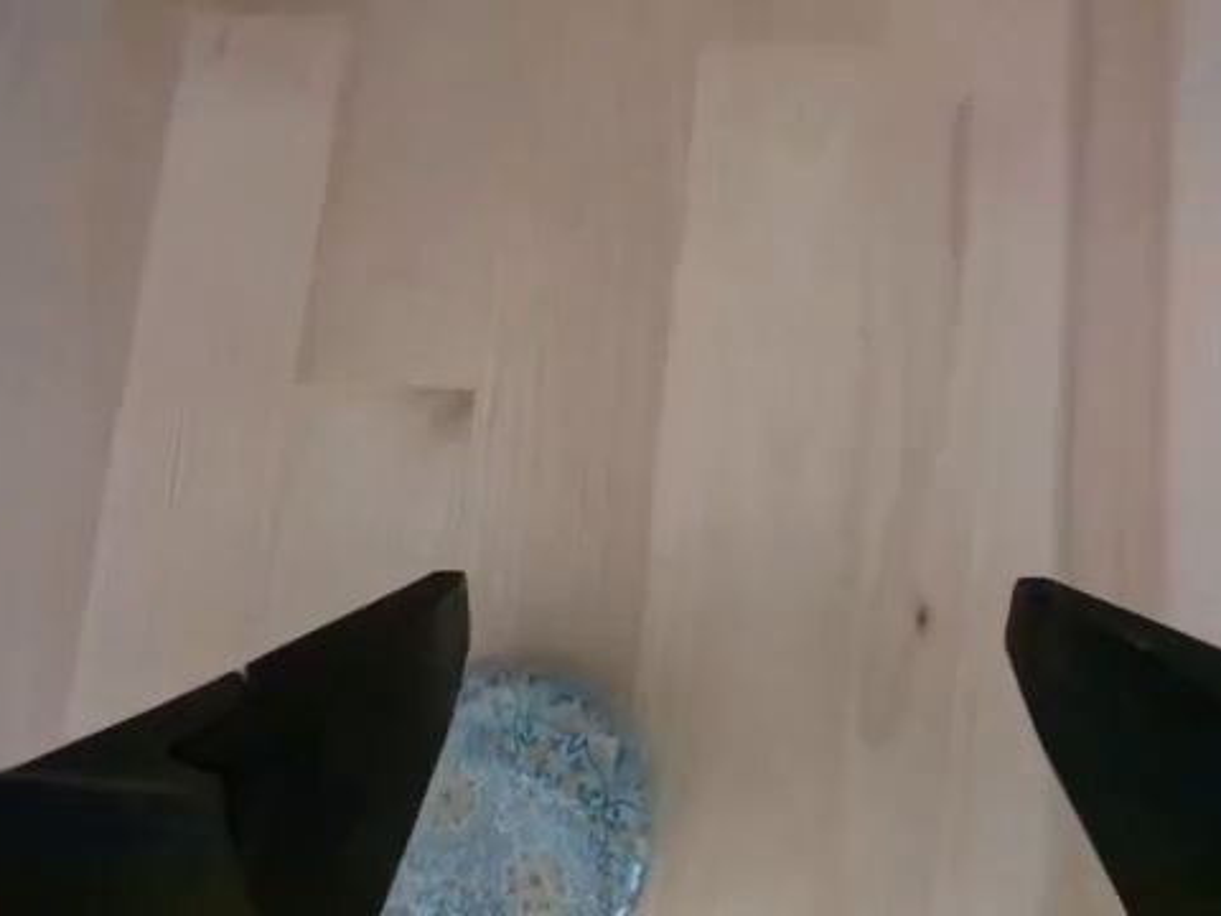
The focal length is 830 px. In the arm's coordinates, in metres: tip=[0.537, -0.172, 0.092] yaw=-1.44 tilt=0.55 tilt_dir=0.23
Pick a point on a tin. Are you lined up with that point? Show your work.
Tin: pixel (530, 795)
Going straight down, the gripper lands at: (724, 620)
Gap right in the picture ≈ -0.039 m
Gap up in the picture ≈ -0.033 m
Picture right, in the arm's axes = (cos(yaw), sin(yaw)) = (cos(-1.44), sin(-1.44)) = (0.130, -0.991)
Picture up, in the arm's axes = (-sin(yaw), cos(yaw)) = (0.991, 0.130)
Move = gap right × picture right + gap up × picture up = -0.039 × (0.130, -0.991) + (-0.033) × (0.991, 0.130) = (-0.038, 0.034) m
New position = tip + move = (0.537, -0.172) + (-0.038, 0.034) = (0.499, -0.138) m
Length of the move = √((-0.038)² + 0.034²) = 0.051 m
Lined up (within 0.02 m)? 0.051 ≥ 0.02, so no
